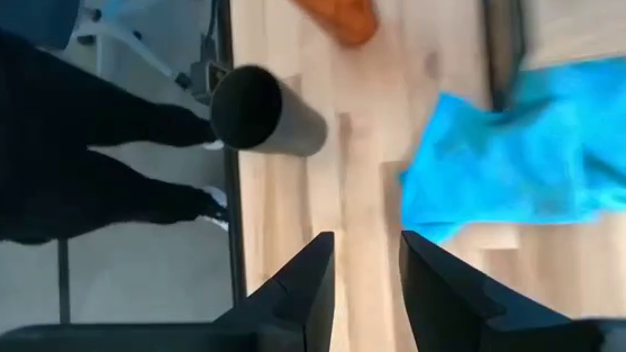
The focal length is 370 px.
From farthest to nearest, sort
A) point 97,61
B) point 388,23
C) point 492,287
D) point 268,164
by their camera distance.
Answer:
point 97,61 > point 268,164 > point 388,23 > point 492,287

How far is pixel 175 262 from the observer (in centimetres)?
152.3

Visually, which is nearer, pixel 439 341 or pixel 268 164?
pixel 439 341

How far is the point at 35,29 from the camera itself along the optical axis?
1.149 meters

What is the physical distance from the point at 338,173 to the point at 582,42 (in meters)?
0.267

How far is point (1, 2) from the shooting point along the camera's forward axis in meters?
1.208

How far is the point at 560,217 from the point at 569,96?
111mm

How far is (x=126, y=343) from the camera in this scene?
3.5 centimetres

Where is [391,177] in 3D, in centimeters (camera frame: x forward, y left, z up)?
(41.0, -9.0, -0.1)

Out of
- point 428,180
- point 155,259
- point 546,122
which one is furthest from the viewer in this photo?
point 155,259

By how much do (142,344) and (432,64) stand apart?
0.420m

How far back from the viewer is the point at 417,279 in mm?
86

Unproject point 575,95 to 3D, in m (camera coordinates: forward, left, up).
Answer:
(0.323, -0.244, 0.075)

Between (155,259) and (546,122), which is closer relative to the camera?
(546,122)

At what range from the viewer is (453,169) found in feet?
1.216

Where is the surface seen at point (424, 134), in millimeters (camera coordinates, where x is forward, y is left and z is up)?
(397, -123, 46)

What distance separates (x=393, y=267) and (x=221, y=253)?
3.781 feet

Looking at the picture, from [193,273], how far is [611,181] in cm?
144.9

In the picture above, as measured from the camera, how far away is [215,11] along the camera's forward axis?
512mm

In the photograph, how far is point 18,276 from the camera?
187.4 cm

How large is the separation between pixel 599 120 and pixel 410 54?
0.650 ft

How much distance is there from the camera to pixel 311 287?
69 millimetres

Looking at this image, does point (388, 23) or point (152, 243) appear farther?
point (152, 243)
